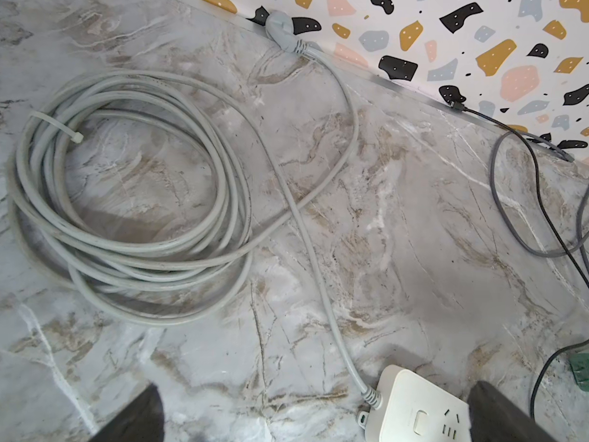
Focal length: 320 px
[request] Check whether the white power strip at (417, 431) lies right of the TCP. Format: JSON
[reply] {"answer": true}
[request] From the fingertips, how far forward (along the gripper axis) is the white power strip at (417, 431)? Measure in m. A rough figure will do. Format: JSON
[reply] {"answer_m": 0.12}
